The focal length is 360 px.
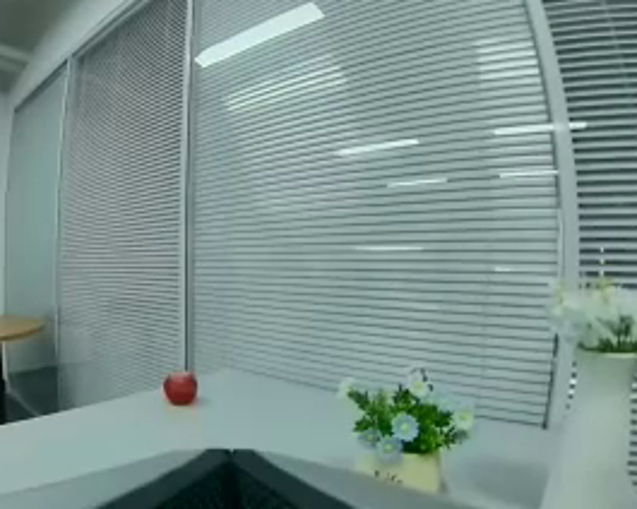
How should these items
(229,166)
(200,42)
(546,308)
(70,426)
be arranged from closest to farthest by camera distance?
(70,426) < (546,308) < (229,166) < (200,42)

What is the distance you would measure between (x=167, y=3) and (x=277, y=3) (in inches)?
26.45

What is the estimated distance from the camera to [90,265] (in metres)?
1.542

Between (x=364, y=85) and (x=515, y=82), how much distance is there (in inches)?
15.19

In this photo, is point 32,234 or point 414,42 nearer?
point 414,42

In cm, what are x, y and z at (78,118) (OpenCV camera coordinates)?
(-132.5, -80.3, 169.2)

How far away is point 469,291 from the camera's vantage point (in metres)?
0.841

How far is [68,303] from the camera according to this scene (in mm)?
1637

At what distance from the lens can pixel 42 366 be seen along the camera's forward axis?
5.925ft

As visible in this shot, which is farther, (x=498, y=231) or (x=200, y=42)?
(x=200, y=42)

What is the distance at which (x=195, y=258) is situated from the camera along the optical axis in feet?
4.021

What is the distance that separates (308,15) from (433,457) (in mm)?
1205

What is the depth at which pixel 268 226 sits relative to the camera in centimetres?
109.6

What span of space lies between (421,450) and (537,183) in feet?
2.063

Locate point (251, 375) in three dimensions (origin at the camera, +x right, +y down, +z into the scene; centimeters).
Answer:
(-19.7, 37.3, 105.8)

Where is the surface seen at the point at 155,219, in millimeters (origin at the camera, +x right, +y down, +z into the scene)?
(-638, -144, 1324)

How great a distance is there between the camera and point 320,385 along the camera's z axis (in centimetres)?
98.9

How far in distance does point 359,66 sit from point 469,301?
0.686m

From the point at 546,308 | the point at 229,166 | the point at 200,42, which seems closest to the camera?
the point at 546,308

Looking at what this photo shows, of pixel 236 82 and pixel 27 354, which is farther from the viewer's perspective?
pixel 27 354

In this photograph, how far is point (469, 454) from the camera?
0.612 metres

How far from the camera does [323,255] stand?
101.1 cm

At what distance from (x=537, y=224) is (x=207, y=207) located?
970 mm
